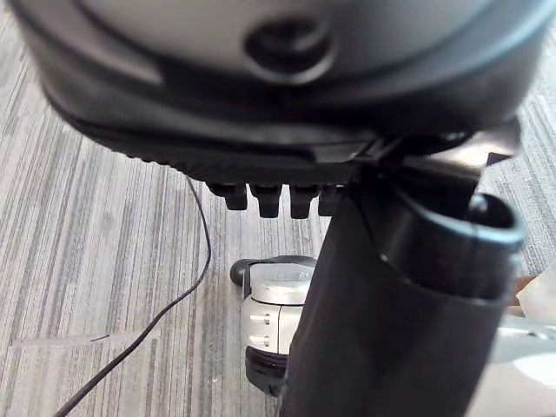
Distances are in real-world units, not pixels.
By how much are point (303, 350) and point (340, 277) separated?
33 mm

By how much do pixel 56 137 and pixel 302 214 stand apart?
90.6cm

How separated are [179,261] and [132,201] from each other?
205 millimetres

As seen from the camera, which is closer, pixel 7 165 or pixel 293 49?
pixel 293 49

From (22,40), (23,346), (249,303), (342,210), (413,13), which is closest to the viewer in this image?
(413,13)

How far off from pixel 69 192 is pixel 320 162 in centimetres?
84.7

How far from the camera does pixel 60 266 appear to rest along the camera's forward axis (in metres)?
0.622

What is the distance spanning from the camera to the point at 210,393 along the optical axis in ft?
1.796

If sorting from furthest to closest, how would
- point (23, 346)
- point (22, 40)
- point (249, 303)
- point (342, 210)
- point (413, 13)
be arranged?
point (22, 40)
point (23, 346)
point (249, 303)
point (342, 210)
point (413, 13)

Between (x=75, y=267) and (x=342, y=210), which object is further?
(x=75, y=267)

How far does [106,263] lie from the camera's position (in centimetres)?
62.1

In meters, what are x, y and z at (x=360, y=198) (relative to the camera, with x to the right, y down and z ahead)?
(0.017, -0.006, 0.062)

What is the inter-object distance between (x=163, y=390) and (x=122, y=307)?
204mm

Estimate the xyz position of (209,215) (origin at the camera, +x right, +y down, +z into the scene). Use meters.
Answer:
(-0.197, -0.015, 0.646)

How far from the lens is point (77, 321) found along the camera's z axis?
0.589 m

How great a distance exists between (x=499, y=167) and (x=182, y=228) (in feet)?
2.779

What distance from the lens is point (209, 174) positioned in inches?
2.89

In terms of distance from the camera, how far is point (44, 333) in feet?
1.914

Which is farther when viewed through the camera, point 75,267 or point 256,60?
point 75,267

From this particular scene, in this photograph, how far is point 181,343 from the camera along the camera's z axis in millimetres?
573

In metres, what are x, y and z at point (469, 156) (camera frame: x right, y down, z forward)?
(0.039, -0.014, 0.055)

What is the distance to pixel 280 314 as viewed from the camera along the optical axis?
1.020ft

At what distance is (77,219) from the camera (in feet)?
2.144
